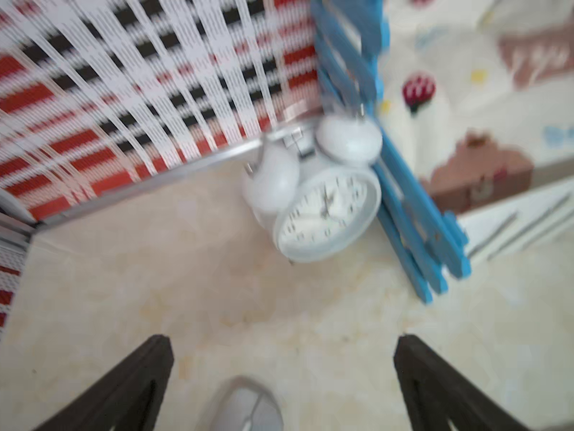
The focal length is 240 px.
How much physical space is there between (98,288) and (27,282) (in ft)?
0.409

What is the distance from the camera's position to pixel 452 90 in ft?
0.710

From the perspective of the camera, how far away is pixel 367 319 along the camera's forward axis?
23.0 centimetres

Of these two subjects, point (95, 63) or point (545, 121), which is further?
point (95, 63)

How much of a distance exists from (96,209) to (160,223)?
0.134 meters

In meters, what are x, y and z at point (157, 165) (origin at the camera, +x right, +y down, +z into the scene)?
(-0.225, -0.082, 0.410)

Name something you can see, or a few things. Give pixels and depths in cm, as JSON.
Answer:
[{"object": "silver mouse", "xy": [246, 404], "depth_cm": 21.5}]

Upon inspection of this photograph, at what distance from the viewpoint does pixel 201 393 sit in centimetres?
22.4

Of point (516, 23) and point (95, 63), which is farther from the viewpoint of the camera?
point (95, 63)

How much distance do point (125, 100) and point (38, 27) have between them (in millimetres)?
99

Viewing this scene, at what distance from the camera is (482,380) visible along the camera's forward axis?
197 mm

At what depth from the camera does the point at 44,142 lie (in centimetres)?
34.0

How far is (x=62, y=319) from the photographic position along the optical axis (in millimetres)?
287

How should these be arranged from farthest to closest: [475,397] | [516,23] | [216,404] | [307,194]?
[516,23] > [216,404] > [307,194] > [475,397]

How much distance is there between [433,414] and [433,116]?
21.4cm

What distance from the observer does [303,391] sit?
213 mm

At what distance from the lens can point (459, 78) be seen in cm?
21.7

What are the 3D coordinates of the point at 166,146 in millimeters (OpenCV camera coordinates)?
(-202, -108, 396)
